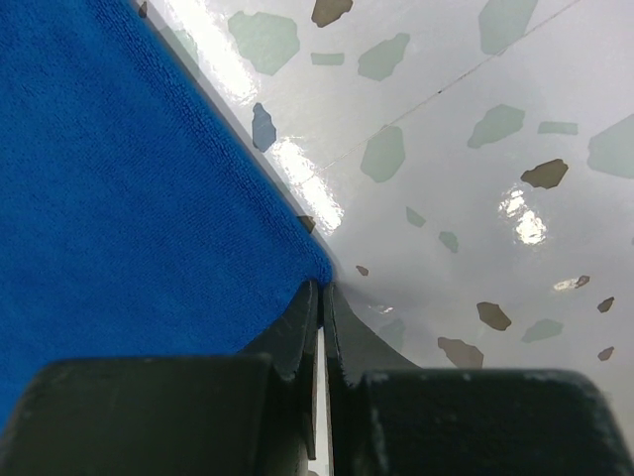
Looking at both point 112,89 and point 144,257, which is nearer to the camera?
point 112,89

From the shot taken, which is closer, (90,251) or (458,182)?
(458,182)

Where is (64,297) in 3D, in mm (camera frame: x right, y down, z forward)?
(-120, 24, 178)

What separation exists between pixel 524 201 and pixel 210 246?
11.3cm

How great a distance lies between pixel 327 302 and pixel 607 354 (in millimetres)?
101

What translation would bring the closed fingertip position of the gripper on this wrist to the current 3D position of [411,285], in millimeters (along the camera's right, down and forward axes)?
(33, -3, -7)

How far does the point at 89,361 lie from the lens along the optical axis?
34 mm

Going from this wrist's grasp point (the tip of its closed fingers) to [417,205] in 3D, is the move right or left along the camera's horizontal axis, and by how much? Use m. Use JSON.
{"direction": "right", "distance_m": 0.033}

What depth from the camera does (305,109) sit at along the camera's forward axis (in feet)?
0.421

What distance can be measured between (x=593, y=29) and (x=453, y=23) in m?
0.036

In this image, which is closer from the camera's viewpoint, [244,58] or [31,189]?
[244,58]

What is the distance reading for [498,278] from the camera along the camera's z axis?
0.134 metres

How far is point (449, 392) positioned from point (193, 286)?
145mm

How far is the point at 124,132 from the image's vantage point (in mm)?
143

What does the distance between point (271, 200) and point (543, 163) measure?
8.9 cm

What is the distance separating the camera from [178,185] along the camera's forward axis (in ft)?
0.480

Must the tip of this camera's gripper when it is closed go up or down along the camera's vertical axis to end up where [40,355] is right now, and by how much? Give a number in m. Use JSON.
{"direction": "down", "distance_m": 0.038}

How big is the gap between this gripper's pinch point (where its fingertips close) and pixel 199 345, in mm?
65

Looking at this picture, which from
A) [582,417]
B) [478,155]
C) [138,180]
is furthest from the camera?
[138,180]

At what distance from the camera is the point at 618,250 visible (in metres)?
0.121

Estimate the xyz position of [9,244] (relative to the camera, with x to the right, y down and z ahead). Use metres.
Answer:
(-0.142, 0.000, 0.173)

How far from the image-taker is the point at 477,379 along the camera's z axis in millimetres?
33

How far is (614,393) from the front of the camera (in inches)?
5.48

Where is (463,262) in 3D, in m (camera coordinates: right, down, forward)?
(0.048, 0.006, 0.135)

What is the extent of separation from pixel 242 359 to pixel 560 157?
11.8 centimetres

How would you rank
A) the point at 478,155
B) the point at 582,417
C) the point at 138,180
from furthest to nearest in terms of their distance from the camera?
the point at 138,180 → the point at 478,155 → the point at 582,417

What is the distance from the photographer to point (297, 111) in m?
0.129
